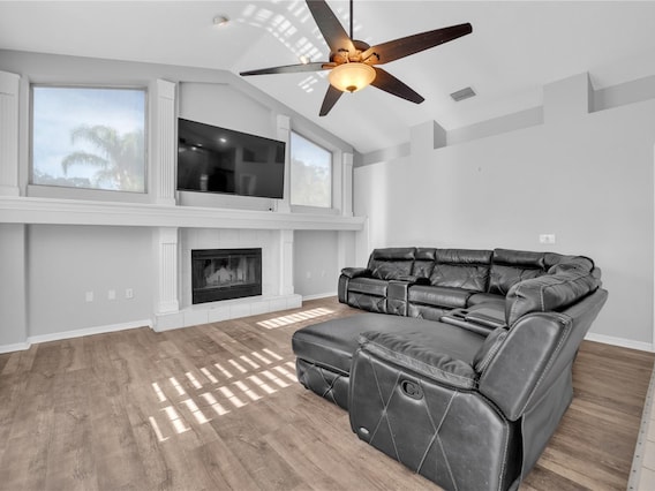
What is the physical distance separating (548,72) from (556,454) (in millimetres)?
3900

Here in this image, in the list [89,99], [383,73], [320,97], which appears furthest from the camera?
[320,97]

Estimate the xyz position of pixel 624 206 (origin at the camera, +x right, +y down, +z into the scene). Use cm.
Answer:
(311, -40, 326)

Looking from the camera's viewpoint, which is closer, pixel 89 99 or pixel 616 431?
pixel 616 431

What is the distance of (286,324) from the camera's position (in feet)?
13.3

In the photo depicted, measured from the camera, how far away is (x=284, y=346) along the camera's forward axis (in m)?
3.26

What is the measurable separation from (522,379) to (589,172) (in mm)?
3482

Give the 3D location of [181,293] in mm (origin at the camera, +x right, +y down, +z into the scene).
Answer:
(-1948, 641, 4262)

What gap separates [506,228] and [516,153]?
98 cm

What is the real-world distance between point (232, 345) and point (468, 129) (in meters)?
4.57

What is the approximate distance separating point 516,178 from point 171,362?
14.7 feet

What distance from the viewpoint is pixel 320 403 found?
2.12 m

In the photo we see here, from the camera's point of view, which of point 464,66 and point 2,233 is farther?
point 464,66

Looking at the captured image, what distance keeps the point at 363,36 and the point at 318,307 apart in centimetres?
375

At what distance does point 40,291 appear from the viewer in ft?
11.3

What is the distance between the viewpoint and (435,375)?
1.36m

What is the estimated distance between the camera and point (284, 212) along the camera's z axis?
4.96 meters

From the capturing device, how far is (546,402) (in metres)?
1.51

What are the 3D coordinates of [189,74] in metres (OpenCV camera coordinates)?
(-1.83, -2.28, 4.23)

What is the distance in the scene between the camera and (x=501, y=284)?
3.81 meters

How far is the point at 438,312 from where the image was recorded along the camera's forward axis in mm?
3831

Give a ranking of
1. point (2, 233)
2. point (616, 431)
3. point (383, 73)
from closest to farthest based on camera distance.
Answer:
point (616, 431), point (383, 73), point (2, 233)

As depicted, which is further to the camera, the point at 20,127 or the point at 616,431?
the point at 20,127
